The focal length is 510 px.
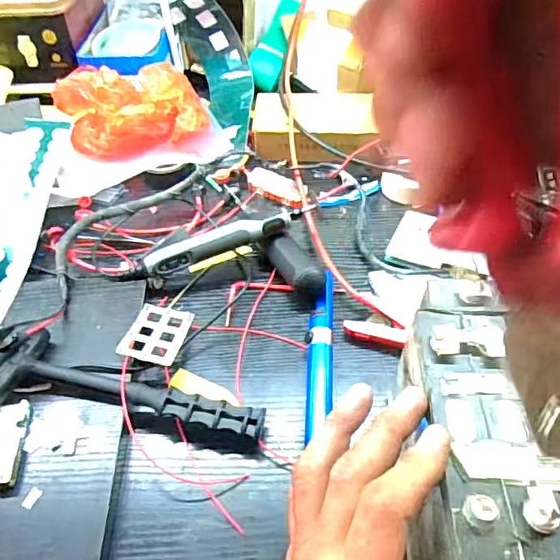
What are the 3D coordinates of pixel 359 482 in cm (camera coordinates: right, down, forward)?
(3.8, 9.8, 24.9)

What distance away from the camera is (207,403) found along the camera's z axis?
0.368 metres

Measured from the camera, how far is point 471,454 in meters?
0.260

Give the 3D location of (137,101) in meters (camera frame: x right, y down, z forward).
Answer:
(-0.157, -0.197, 0.564)

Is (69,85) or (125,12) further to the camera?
(125,12)

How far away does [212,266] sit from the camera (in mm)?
502

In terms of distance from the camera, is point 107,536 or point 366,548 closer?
point 366,548

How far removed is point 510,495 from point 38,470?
0.960ft

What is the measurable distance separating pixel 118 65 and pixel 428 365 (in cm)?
54.8

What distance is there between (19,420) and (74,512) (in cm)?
8.2

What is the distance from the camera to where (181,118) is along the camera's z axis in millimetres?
561

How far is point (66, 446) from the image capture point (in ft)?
1.168

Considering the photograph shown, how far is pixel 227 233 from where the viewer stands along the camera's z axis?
0.465m

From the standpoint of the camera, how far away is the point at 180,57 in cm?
67.9

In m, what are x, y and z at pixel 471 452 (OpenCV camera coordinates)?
(0.098, 0.088, 0.260)

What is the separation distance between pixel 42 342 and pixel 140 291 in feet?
0.300

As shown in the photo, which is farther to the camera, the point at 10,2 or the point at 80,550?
the point at 10,2

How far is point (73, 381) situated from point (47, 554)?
115 millimetres

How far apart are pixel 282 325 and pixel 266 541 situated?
0.176 m

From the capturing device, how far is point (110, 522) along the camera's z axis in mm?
335

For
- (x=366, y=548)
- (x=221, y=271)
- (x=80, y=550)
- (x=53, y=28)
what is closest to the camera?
(x=366, y=548)

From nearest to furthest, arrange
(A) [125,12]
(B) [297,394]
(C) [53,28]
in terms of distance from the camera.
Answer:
1. (B) [297,394]
2. (C) [53,28]
3. (A) [125,12]

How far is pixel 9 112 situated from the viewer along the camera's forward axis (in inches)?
23.29
